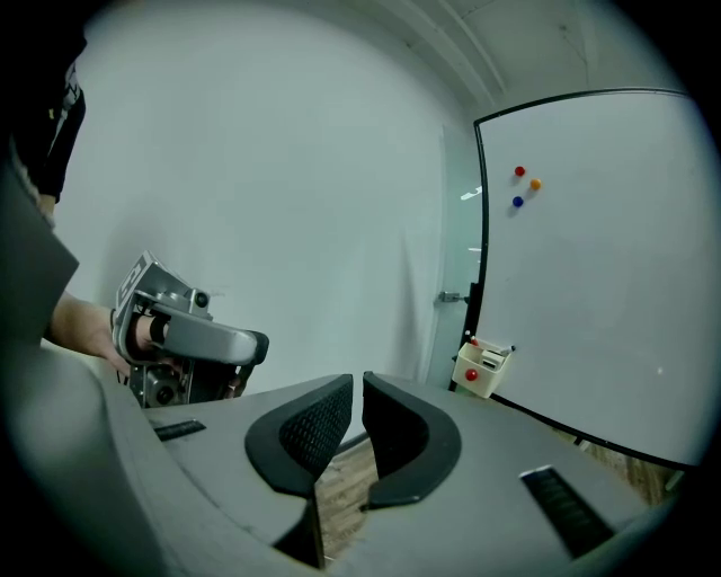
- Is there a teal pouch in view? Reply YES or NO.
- NO
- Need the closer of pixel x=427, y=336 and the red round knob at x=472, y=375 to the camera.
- The red round knob at x=472, y=375
